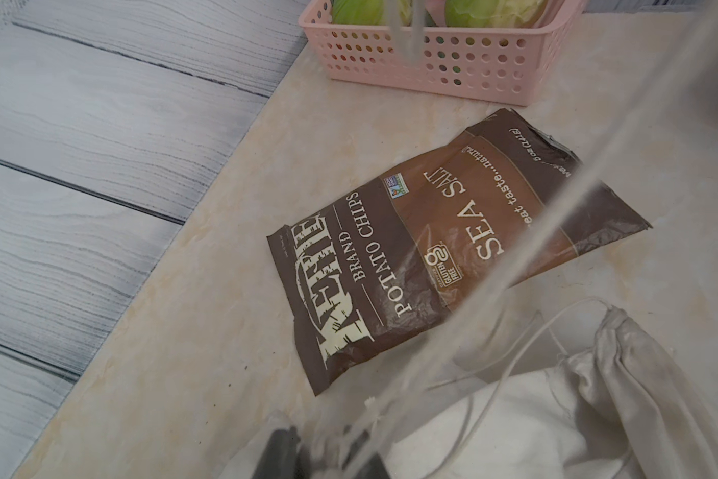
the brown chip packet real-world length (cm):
25.0
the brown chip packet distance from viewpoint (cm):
27.3
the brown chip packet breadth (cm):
11.9
